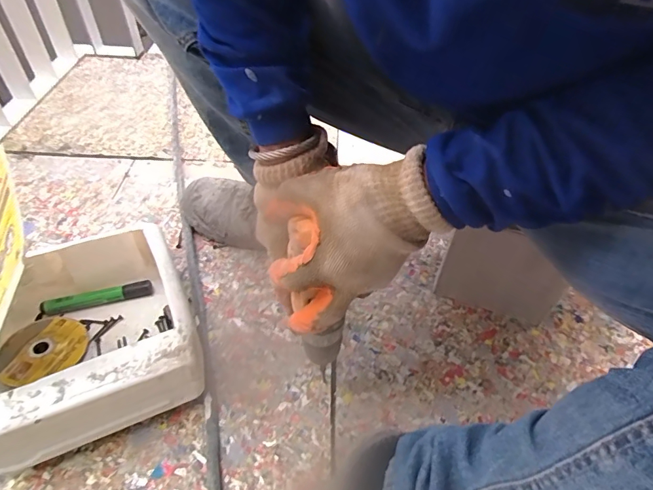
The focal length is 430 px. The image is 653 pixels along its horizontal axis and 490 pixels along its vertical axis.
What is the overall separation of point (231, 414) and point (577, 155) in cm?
42.3

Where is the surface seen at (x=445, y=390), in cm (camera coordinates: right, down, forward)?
(14.2, 17.3, 50.4)

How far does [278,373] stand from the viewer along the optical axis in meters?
0.517

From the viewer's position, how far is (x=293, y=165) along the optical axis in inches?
14.03

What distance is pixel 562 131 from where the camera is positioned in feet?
0.806

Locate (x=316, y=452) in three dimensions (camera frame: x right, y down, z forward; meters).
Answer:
(-0.010, 0.219, 0.453)

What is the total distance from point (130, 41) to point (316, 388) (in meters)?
1.007

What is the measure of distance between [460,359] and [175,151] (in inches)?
23.63

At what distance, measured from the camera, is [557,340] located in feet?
1.811

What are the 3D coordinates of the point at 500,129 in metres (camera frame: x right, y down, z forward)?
(0.114, -0.075, 0.273)

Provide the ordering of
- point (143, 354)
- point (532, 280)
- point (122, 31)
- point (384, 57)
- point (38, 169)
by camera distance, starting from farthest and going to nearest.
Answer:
point (122, 31) > point (38, 169) > point (532, 280) > point (143, 354) > point (384, 57)

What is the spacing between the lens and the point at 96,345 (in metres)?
0.521

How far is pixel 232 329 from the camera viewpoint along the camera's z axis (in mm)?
557

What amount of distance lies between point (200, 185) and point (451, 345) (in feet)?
1.389

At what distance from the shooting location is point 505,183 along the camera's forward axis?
25.7 centimetres

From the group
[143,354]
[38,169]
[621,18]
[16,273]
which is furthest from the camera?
[38,169]

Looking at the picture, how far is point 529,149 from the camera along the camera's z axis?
0.250m

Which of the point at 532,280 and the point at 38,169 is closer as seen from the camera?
the point at 532,280

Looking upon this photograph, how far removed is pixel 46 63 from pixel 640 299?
1.181 metres

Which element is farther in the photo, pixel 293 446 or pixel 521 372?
pixel 521 372

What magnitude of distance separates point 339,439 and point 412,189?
311 millimetres

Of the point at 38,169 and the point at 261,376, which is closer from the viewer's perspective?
the point at 261,376

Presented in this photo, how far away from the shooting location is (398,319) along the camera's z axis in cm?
57.1
